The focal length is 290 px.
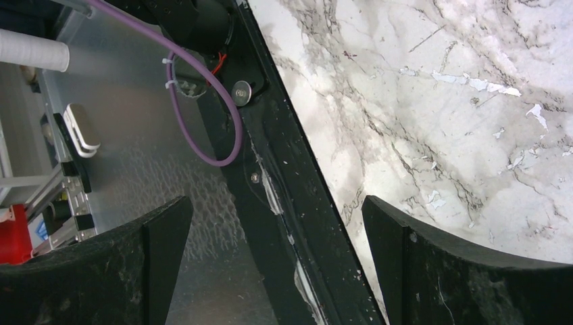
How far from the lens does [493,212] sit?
22.4 cm

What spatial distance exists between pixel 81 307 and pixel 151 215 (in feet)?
0.150

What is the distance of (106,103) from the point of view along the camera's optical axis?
0.524m

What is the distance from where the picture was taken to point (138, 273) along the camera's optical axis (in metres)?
0.097

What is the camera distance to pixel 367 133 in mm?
274

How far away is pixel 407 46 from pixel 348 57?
53mm

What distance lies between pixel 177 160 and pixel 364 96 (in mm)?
282

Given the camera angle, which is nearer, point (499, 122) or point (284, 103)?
point (499, 122)

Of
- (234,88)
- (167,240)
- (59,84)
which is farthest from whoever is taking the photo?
(59,84)

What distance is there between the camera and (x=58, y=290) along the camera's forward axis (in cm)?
6.3

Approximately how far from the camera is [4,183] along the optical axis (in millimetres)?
1459

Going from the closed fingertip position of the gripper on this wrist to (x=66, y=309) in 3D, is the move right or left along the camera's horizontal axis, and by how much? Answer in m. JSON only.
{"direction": "left", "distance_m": 0.044}

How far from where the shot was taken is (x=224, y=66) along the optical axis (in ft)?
1.169

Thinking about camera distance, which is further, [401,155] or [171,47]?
[171,47]

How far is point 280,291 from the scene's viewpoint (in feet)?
1.101

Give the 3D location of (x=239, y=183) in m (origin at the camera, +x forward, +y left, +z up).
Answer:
(0.360, 0.060, -0.023)

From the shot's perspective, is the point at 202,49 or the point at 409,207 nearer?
the point at 409,207

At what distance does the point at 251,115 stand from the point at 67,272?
292mm

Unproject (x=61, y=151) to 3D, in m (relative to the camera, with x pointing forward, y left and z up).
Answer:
(0.653, 0.513, 0.030)

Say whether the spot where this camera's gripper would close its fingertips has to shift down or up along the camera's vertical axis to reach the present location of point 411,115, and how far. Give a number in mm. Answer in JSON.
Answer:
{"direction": "up", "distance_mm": 61}

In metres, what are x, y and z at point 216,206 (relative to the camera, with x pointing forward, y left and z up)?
(0.385, 0.095, -0.055)

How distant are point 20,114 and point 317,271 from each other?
8.492ft

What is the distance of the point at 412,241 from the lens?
9.0 centimetres

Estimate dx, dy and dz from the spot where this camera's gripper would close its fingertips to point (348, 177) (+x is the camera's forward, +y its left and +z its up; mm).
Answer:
(137, -65, 5)

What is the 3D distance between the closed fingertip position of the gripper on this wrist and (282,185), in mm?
179

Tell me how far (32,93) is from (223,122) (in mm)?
2619

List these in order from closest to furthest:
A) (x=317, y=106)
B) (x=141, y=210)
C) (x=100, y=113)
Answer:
(x=317, y=106)
(x=141, y=210)
(x=100, y=113)
